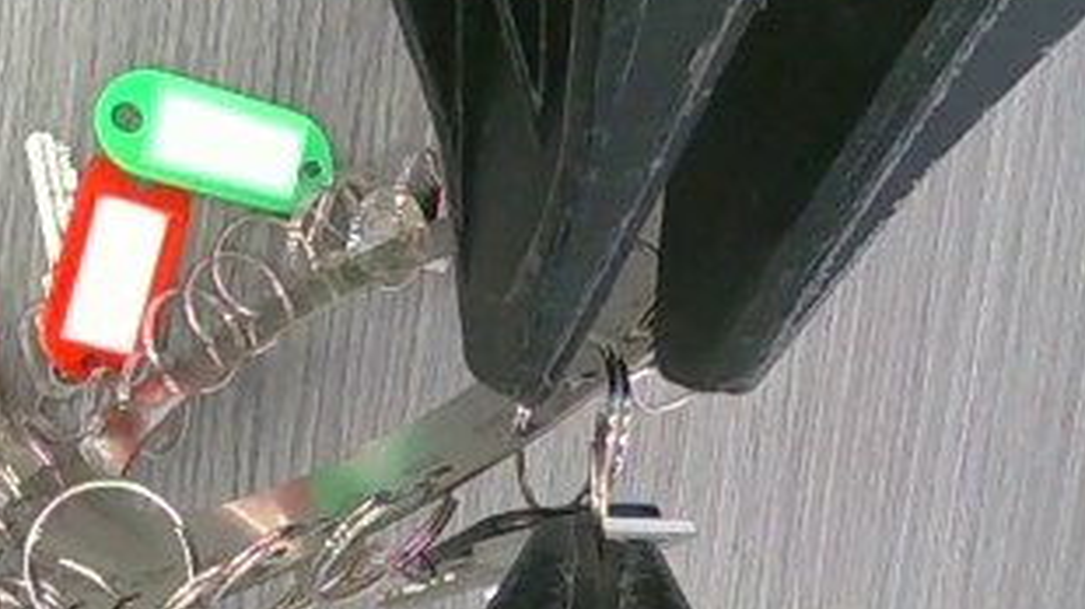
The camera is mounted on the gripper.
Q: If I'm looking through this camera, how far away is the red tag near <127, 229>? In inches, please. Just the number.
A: 10.8
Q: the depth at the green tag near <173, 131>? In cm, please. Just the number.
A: 27.2
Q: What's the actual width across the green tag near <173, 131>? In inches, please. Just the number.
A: 0.8
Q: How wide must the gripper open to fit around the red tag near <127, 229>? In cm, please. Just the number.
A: 2.1
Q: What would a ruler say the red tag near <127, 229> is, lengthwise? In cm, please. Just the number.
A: 4.1
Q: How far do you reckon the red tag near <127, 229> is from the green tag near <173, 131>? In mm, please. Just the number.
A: 22
